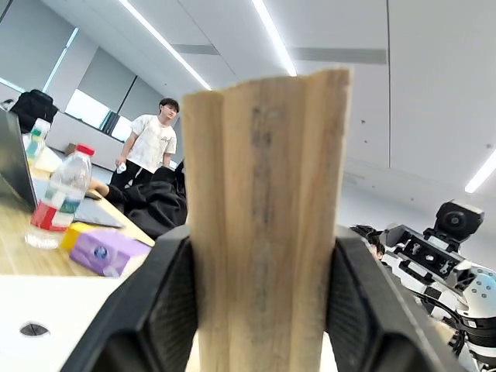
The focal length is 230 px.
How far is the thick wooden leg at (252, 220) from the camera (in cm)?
6.8
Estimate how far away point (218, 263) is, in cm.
7.2
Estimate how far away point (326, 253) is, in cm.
6.8
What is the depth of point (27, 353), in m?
0.25
